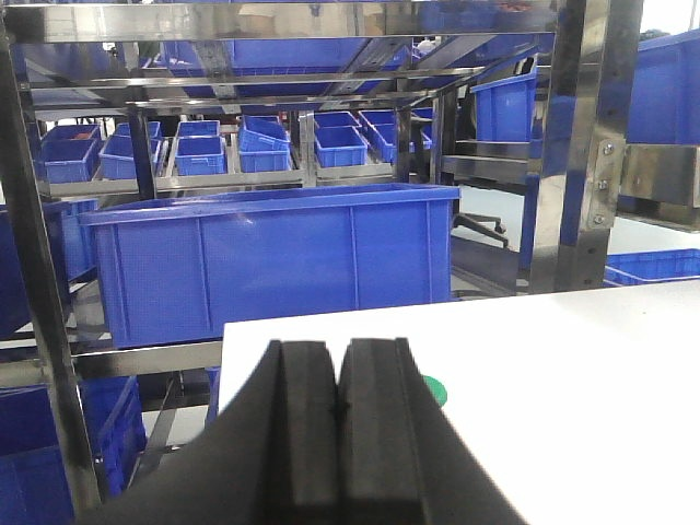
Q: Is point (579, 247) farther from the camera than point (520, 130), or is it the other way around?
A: point (520, 130)
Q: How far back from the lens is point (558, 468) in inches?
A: around 15.2 inches
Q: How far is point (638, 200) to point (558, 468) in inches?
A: around 18.5 inches
